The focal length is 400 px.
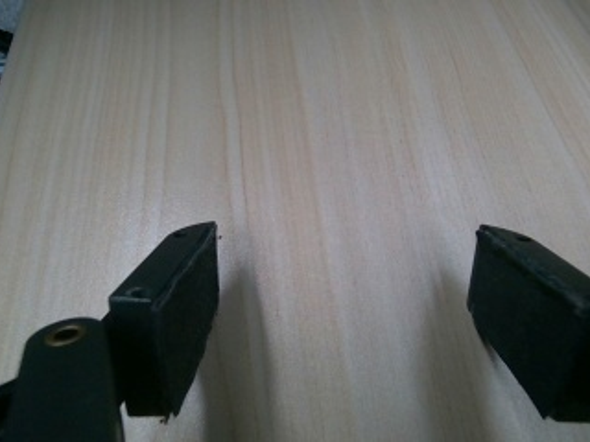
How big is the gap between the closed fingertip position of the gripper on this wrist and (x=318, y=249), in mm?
6

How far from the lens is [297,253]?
0.367 feet

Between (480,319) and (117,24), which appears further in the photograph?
(117,24)

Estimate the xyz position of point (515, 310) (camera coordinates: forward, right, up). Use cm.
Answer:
(7.3, 4.1, -1.7)

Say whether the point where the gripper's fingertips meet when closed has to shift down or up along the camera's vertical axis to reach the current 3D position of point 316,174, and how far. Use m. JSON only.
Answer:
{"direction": "up", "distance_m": 0.021}

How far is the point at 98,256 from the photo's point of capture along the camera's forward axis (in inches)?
4.42

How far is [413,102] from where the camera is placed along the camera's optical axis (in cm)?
13.7

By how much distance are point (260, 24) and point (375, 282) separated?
11.2 cm

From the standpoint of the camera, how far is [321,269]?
109 millimetres

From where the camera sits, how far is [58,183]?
124mm

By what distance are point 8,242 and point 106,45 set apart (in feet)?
0.271

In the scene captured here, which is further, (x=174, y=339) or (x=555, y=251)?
(x=555, y=251)

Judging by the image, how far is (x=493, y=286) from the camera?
3.15 inches

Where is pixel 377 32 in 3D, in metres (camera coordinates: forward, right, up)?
(0.154, 0.032, 0.073)

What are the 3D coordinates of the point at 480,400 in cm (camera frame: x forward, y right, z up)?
(9.3, 4.4, -4.3)

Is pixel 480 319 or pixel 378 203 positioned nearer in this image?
pixel 480 319

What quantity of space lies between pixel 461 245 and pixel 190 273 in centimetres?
7.6

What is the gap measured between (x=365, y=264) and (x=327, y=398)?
0.118 feet

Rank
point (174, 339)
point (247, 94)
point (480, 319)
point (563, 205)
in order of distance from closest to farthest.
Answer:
1. point (174, 339)
2. point (480, 319)
3. point (563, 205)
4. point (247, 94)

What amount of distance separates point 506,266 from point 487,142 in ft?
0.221

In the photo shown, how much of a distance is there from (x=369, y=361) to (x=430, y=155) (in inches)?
2.65

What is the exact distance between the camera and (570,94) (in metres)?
0.137

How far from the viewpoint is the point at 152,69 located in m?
0.147

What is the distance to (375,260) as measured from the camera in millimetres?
110

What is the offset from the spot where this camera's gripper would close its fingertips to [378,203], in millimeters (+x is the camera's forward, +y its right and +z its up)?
(7, 13, 12)

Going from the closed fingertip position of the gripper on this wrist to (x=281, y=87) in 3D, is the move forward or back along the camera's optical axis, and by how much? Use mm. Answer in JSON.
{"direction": "forward", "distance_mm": 29}

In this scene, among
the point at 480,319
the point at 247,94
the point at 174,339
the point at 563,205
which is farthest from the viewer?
the point at 247,94
